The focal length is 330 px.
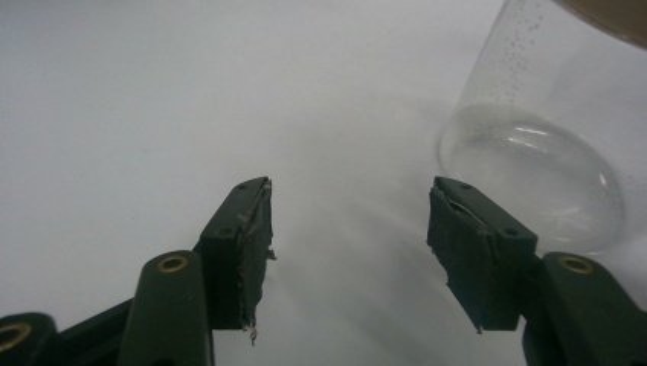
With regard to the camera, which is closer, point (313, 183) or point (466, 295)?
point (466, 295)

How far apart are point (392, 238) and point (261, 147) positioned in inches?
2.74

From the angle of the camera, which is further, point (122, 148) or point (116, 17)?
point (116, 17)

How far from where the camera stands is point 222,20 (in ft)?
0.683

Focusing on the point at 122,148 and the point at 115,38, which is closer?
the point at 122,148

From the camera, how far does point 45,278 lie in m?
0.112

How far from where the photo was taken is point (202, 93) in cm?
16.7

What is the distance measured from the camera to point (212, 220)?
0.240 ft

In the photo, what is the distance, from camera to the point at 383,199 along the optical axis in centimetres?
13.5

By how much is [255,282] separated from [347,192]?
0.069 meters

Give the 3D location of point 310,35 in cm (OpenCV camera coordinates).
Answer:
(-0.7, -9.1, 20.2)

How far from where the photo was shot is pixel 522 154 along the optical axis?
153 millimetres

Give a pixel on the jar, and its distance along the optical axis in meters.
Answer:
(534,153), 0.154 meters

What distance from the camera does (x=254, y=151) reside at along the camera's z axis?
0.147 metres

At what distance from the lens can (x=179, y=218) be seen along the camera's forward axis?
0.126 metres

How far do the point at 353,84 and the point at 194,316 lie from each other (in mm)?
150

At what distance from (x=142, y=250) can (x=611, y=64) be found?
0.148 metres

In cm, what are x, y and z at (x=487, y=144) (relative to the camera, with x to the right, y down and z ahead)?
(7.8, -1.9, 15.6)
